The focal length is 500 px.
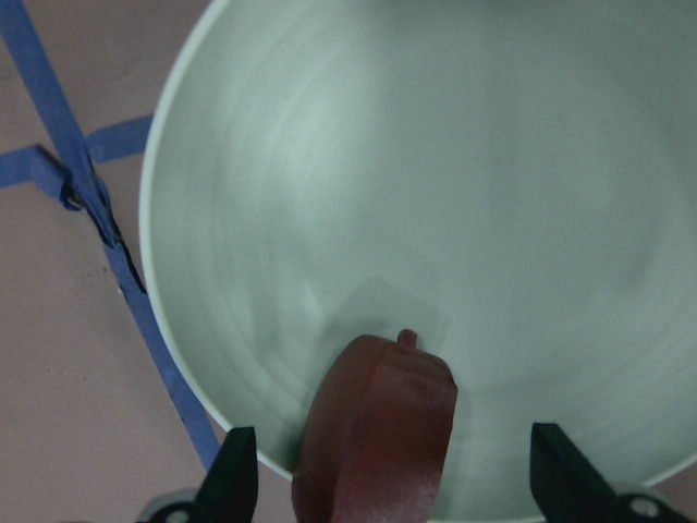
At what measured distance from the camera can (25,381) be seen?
0.606 ft

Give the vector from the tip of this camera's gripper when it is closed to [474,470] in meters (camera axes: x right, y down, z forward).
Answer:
(0.032, 0.018, 0.023)

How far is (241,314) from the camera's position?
6.25 inches

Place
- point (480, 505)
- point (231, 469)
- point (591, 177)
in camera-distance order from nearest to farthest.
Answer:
point (231, 469), point (591, 177), point (480, 505)

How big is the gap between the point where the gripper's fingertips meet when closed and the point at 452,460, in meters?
0.037

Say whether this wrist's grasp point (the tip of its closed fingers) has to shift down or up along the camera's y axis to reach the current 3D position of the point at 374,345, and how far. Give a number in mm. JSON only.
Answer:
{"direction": "up", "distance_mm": 32}

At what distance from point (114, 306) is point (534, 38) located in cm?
15.5

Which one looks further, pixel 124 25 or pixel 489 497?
pixel 489 497

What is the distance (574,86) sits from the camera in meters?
0.142

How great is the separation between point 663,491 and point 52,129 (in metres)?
0.264

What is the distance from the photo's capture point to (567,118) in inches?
5.74

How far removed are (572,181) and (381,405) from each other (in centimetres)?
8.8

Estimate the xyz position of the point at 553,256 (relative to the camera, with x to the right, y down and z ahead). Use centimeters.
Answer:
(6.5, -0.2, 16.2)

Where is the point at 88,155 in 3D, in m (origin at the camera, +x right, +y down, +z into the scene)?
(-0.080, -0.033, 0.153)

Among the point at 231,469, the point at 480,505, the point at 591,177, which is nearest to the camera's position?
the point at 231,469

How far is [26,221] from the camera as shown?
6.34 inches

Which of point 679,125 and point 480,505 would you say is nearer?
point 679,125

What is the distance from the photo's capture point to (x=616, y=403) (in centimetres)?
17.7

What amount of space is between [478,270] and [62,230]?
13.5 cm

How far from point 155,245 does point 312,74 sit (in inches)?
2.45

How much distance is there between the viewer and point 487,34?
0.448ft

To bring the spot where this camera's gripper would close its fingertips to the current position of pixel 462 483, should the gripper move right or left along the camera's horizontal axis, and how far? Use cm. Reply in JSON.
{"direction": "right", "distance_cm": 2.8}

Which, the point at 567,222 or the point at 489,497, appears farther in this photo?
the point at 489,497

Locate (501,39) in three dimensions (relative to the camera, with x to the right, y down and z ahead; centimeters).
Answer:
(4.1, -6.1, 13.7)

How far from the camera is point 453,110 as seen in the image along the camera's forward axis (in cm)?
14.5

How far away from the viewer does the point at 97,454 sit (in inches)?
7.81

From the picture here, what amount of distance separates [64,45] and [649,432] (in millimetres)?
220
